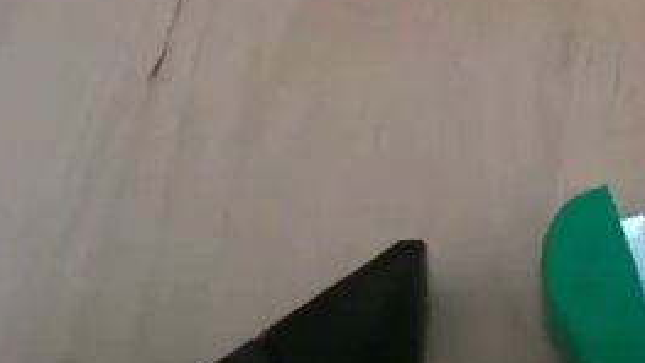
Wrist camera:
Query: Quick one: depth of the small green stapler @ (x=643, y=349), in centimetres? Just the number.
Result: 9
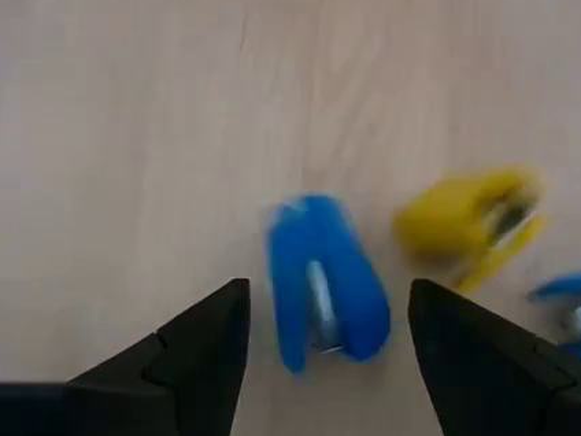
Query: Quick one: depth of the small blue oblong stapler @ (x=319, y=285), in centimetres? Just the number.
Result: 11
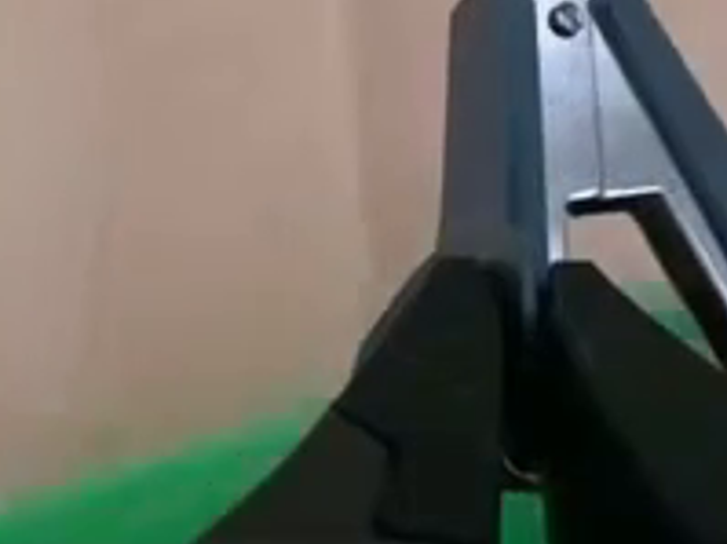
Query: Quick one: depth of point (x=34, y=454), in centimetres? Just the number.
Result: 21
